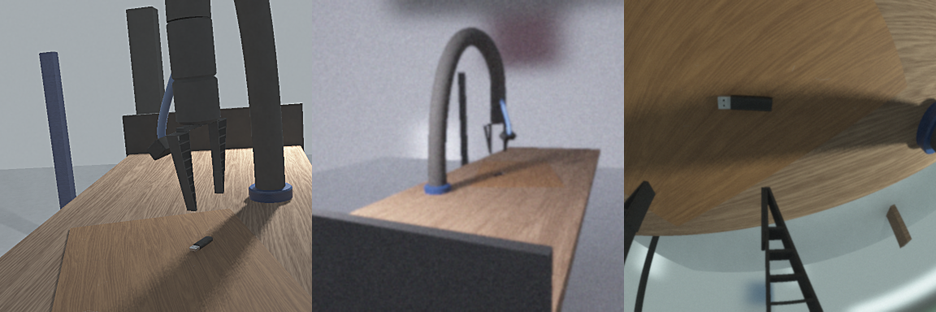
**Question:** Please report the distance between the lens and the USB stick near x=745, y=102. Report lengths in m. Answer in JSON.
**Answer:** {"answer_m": 0.137}

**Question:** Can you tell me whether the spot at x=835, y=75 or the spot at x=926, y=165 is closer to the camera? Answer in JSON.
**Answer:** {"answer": "spot at x=835, y=75"}

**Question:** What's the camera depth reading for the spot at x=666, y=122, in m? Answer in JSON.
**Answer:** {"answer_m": 0.145}

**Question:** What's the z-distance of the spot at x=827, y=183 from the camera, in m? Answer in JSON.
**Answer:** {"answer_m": 0.234}

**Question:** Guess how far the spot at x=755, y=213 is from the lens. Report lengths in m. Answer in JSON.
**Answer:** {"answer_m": 0.268}

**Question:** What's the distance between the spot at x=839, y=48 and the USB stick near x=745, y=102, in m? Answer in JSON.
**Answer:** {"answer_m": 0.103}

